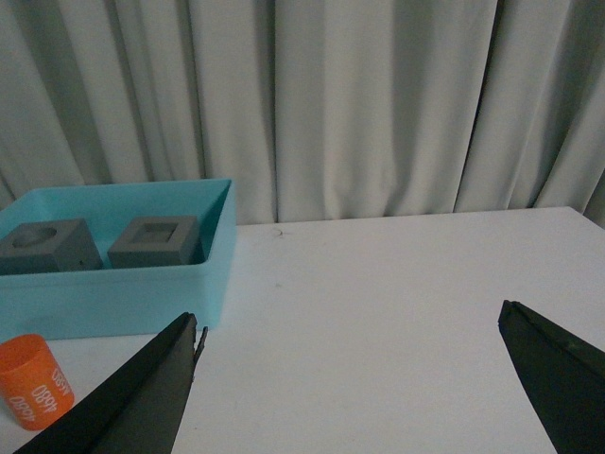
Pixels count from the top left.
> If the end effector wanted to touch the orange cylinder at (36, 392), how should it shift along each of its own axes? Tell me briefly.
It needs 9.8 in left, 8.8 in down and 5.5 in forward.
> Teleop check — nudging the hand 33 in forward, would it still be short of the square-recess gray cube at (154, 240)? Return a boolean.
False
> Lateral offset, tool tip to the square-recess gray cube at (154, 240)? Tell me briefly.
Close to 8.0 in left.
